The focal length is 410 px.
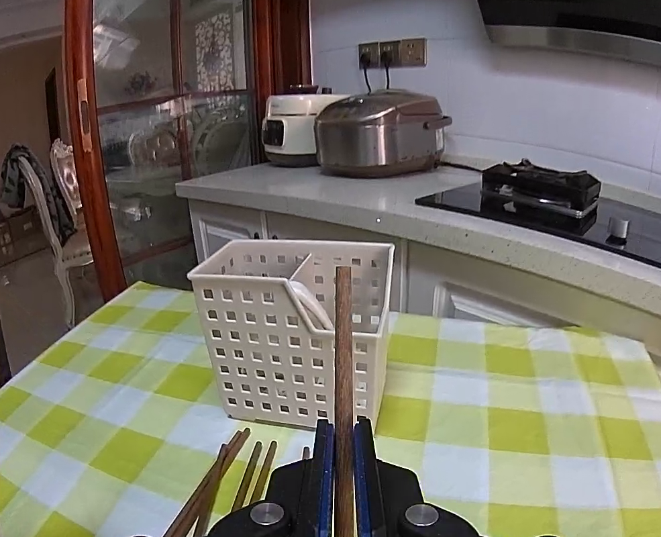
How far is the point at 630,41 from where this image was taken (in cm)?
64.2

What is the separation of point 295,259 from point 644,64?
99.5cm

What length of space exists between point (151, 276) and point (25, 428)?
3.436 ft

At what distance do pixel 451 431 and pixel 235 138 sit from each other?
140.4 centimetres

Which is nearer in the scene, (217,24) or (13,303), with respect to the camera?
(217,24)

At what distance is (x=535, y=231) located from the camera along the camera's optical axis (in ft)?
1.85

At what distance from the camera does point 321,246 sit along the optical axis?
35.6 centimetres

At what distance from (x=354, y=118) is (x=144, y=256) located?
82.6 cm

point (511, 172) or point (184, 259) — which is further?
point (184, 259)

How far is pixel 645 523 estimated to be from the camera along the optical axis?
20.5cm

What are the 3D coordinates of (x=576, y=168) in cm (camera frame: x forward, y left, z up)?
(92.6, -63.2, 28.5)

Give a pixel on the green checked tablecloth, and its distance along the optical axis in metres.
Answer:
(507, 427), 0.329 metres

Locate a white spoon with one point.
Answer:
[306, 299]

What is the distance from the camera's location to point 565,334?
1.538 feet

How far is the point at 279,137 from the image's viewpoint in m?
1.17

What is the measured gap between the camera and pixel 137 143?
118.4 cm

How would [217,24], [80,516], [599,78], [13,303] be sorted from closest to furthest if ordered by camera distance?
[80,516] < [599,78] < [217,24] < [13,303]

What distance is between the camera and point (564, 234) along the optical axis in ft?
1.76

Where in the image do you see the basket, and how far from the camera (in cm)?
(292, 339), 30.8 cm

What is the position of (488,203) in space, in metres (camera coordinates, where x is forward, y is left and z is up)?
(0.709, -0.283, 0.125)
